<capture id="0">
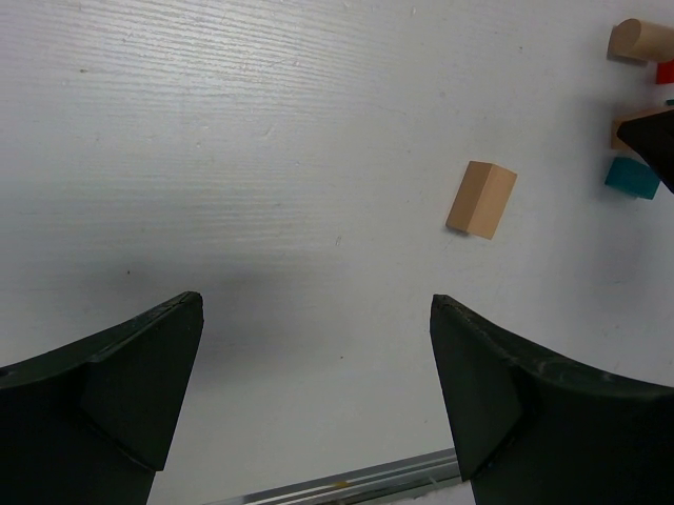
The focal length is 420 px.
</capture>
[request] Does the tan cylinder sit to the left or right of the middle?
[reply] right
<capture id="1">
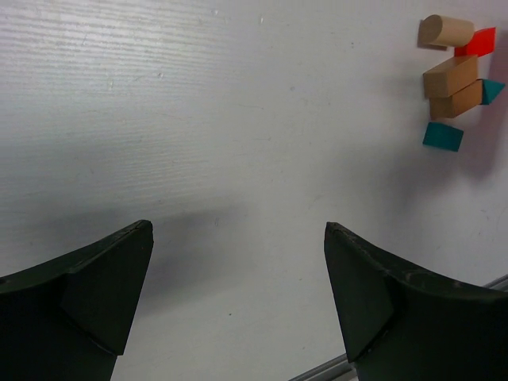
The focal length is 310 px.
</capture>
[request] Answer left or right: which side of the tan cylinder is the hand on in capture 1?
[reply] left
